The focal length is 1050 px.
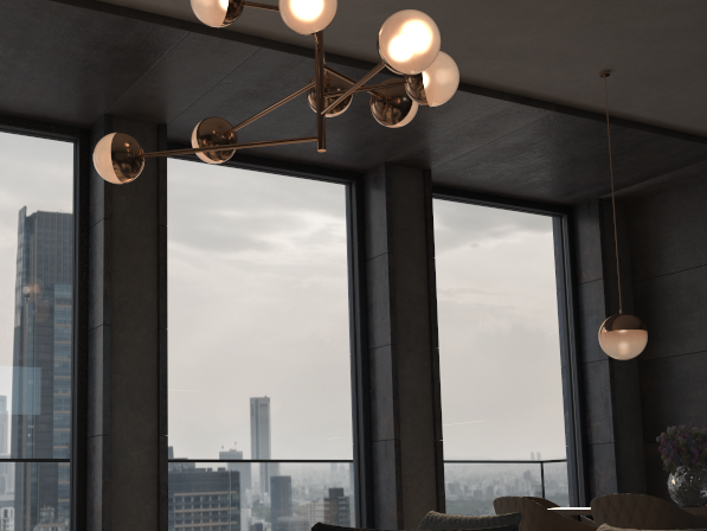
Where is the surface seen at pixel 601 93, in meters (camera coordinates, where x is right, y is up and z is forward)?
(1.38, 0.95, 6.06)

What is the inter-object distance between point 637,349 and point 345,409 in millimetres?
2060

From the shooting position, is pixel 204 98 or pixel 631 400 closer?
pixel 204 98

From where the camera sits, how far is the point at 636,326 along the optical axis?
5362 mm

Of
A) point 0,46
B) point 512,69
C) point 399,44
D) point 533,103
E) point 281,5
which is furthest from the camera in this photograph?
point 533,103

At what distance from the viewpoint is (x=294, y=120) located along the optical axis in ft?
20.1

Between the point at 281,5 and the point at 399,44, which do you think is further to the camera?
the point at 281,5

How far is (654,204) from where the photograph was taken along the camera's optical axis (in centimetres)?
792

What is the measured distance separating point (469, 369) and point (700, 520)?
3.27m

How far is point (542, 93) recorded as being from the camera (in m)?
6.02

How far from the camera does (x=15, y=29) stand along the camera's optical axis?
4819 millimetres

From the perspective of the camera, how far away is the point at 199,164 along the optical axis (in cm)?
649

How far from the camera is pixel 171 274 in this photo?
623 centimetres

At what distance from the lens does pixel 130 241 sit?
584cm

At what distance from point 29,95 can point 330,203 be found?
2175 millimetres

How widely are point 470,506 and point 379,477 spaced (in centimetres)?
86

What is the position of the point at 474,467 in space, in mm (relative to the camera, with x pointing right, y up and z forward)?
(829, -1390, 7187)

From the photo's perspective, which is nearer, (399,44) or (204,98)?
(399,44)

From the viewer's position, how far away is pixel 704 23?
5247 mm

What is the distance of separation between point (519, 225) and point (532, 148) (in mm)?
1168

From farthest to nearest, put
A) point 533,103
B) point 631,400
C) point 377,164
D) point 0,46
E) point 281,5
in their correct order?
point 631,400 > point 377,164 > point 533,103 > point 0,46 > point 281,5

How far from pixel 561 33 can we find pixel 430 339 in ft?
7.56

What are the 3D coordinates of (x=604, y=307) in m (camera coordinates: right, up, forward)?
(1.82, -0.31, 7.76)
